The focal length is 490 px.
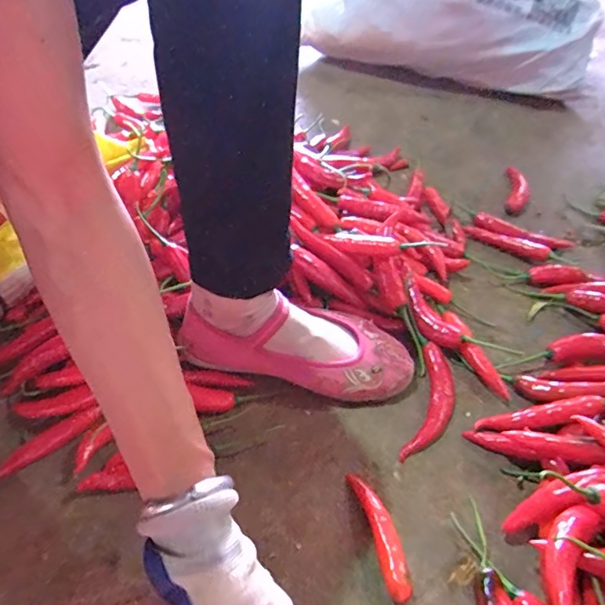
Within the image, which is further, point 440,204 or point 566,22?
point 566,22

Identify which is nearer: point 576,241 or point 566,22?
point 576,241

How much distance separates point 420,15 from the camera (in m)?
0.798

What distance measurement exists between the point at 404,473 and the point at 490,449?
0.081 metres

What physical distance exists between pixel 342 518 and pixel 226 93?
343mm

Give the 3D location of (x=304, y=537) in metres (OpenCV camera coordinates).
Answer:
(0.002, 0.188, 0.392)

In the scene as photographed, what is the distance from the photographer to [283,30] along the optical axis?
324 mm

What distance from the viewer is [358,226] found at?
1.872ft

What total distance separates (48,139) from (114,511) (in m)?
0.293

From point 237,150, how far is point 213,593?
11.63 inches

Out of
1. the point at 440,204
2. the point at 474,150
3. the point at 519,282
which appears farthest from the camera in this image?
the point at 474,150

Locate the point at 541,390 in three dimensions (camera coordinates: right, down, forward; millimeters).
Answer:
(224, 83, 459)

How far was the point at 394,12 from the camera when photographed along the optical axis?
799mm

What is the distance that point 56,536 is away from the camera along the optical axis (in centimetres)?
39.2

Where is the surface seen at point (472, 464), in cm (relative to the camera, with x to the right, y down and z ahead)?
(15.0, 14.2, 43.0)

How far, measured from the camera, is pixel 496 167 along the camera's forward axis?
70.2cm

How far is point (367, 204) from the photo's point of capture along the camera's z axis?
0.597 meters

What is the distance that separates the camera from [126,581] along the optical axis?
0.371 meters

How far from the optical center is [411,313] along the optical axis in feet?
1.668

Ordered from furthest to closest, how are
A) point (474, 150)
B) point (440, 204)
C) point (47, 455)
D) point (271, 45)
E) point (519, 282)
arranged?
point (474, 150), point (440, 204), point (519, 282), point (47, 455), point (271, 45)

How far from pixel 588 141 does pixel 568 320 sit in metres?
0.443

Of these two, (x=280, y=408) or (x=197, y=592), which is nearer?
(x=197, y=592)

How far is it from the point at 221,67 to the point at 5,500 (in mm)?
388
